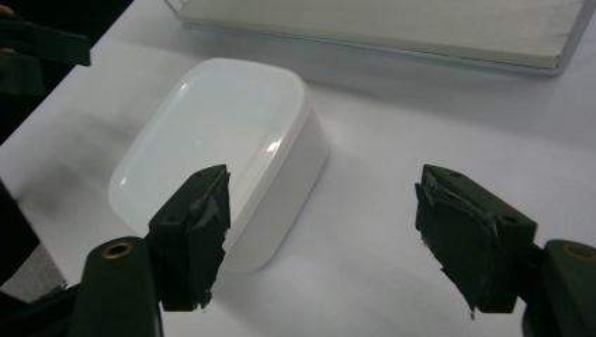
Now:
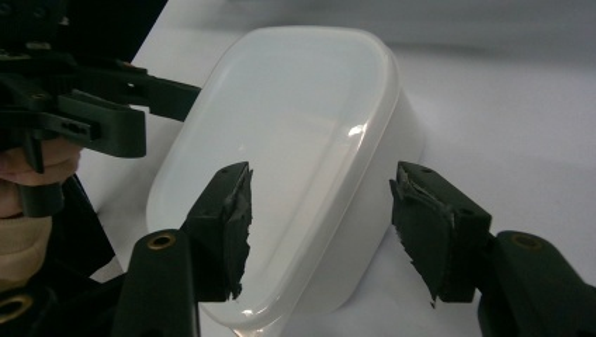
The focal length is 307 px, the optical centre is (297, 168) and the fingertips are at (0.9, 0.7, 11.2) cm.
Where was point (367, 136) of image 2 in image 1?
[283, 142]
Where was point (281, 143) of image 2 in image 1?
[226, 144]
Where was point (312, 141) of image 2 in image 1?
[248, 143]
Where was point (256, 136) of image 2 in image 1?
[208, 138]
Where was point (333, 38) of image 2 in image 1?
[267, 73]
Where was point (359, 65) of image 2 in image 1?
[283, 94]
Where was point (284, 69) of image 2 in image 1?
[231, 91]
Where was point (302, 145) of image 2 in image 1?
[241, 146]
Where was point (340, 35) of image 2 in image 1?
[272, 72]
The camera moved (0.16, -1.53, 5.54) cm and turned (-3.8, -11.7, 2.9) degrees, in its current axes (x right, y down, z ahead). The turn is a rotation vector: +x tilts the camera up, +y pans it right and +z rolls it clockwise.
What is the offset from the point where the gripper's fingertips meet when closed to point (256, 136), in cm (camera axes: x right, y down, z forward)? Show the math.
Same point in image 1: (208, 138)
Lens distortion: small
Without the rotation = (208, 138) rotated by (3.8, 11.7, -2.9) degrees = (271, 122)
Parallax in x = 271 - 256 = 15 px
Pixels from centre = 271 - 297 = -26 px
Depth = (focal length * move right - pixels from centre * move ahead) / parallax = (307 * 0.16 - (-26) * 5.54) / 15 = (49.12 - (-144.04)) / 15 = 193.16 / 15 = 12.9 cm
Right of the camera = (x - centre x) * depth / focal length = (256 - 297) * 12.9 / 307 = -1.7 cm
Down from the camera = (y - centre y) * depth / focal length = (136 - 168) * 12.9 / 307 = -1.3 cm
From the fingertips = (right, down, depth) - fingertips = (-1.7, -1.3, 12.9) - (0.9, 0.7, 11.2) = (-2.6, -2.0, 1.7) cm
Between the fingers? no
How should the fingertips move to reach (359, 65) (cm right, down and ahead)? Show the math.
Same point in image 1: (283, 94)
Lens distortion: small
Without the rotation = (283, 94) rotated by (3.8, 11.7, -2.9) degrees = (342, 70)
Parallax in x = 342 - 359 = -17 px
Pixels from centre = 342 - 297 = 45 px
Depth = (focal length * move right - pixels from centre * move ahead) / parallax = (307 * 0.16 - 45 * 5.54) / (-17) = (49.12 - 249.3) / (-17) = -200.18 / (-17) = 11.8 cm
Right of the camera = (x - centre x) * depth / focal length = (359 - 297) * 11.8 / 307 = 2.4 cm
Down from the camera = (y - centre y) * depth / focal length = (65 - 168) * 11.8 / 307 = -4.0 cm
From the fingertips = (right, down, depth) - fingertips = (2.4, -4.0, 11.8) - (0.9, 0.7, 11.2) = (1.5, -4.7, 0.6) cm
Between the fingers? no
